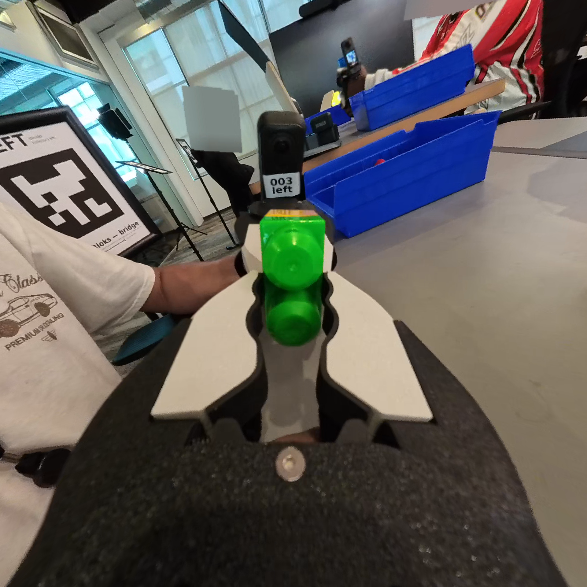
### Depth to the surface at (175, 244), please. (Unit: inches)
161.5 in

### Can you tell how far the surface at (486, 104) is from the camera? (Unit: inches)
40.3 in

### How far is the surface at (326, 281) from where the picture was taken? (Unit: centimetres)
11.8 cm

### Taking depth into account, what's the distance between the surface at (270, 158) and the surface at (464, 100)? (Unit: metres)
0.756 m

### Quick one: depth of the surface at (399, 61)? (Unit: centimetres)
313.0 cm

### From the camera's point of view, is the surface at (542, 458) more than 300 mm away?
no

